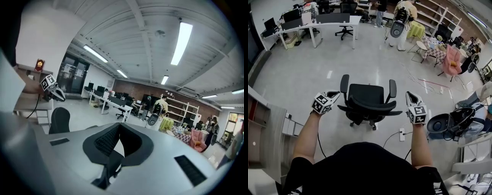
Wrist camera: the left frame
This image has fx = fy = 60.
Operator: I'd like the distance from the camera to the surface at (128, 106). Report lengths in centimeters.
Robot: ~255.1 cm
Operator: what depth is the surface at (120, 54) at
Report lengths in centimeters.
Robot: ~217.2 cm
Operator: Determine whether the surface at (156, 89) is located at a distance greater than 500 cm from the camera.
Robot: no
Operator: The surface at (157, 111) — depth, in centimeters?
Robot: ~180.1 cm
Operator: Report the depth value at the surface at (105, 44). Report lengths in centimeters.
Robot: ~169.5 cm
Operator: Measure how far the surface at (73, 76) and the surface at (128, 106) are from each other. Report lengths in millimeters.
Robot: ~3792 mm
